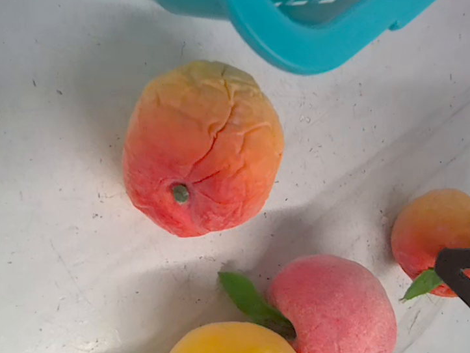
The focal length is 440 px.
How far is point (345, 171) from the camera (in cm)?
29.9
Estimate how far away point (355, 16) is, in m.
0.140
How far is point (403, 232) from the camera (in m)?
0.296
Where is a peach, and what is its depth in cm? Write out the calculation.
Position in the image: (202, 152)
Edges: (129, 125), (275, 174)
Size in pixels = √((275 - 129)² + (174 - 125)²) = 154 px
Physical size ≈ 6.1 cm
Distance = focal length × physical size / size in pixels = 440 × 6.1 / 154 = 17.4 cm
